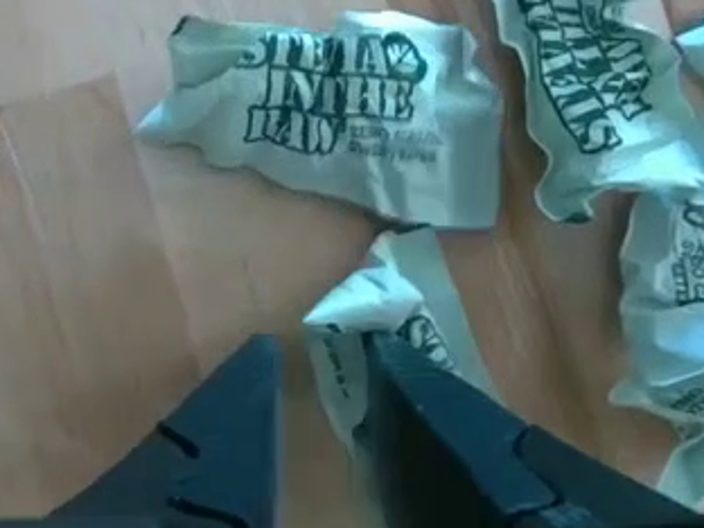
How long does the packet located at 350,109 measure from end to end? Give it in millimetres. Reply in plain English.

Roughly 50mm.

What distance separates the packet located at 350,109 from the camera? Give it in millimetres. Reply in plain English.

It's about 104mm away.

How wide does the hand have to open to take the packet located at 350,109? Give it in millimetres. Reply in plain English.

26mm wide.

